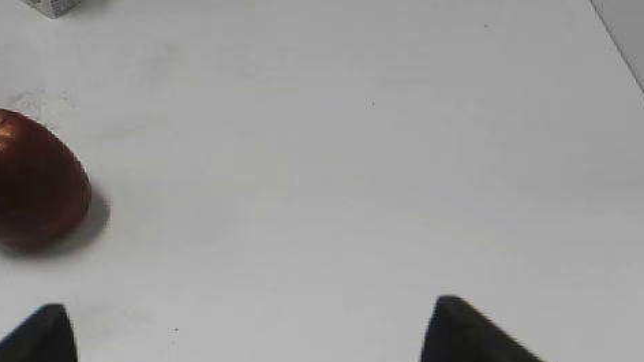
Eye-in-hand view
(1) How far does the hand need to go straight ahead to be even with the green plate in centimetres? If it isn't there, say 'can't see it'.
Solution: can't see it
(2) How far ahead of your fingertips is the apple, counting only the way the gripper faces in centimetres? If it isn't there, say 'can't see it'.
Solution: Approx. 24.3 centimetres.
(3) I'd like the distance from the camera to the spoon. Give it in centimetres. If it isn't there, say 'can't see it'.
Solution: can't see it
